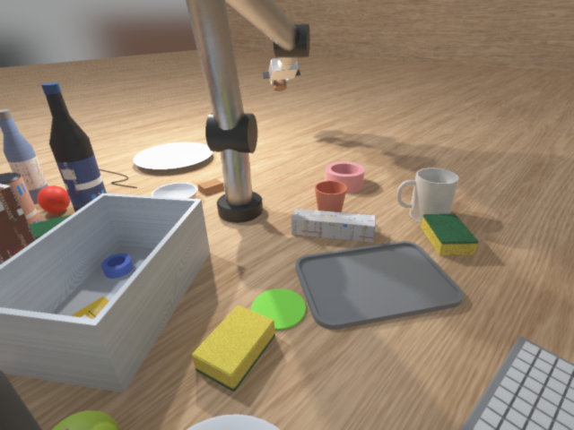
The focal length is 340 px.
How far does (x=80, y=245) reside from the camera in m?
0.601

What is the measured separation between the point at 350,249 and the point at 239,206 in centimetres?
26.9

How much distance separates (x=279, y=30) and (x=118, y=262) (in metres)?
0.613

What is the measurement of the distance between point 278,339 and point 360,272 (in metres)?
0.204

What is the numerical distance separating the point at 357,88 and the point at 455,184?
1.673m

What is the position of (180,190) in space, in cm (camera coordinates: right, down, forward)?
(-28.1, -6.5, 91.0)

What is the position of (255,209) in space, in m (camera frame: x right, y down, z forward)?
(-0.072, -0.013, 0.784)

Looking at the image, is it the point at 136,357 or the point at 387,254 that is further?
the point at 387,254

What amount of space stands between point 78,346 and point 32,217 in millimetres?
524

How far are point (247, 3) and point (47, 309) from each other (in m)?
0.630

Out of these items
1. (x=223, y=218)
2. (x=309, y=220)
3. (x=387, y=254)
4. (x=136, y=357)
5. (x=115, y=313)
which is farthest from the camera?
(x=223, y=218)

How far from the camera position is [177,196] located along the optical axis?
0.901m

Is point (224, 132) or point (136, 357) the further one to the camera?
point (224, 132)

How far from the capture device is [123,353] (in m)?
0.425

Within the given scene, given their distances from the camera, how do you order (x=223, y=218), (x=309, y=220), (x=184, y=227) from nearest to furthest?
(x=184, y=227)
(x=309, y=220)
(x=223, y=218)

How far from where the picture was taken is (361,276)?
61.0 centimetres

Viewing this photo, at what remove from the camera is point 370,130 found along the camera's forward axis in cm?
139.5

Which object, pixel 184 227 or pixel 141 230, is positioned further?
pixel 141 230

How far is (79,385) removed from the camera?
442mm

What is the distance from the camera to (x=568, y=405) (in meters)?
0.389

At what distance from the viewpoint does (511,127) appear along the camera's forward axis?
138.3cm

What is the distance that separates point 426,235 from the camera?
72.0 cm

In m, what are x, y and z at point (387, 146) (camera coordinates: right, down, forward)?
(0.357, -0.243, 1.219)
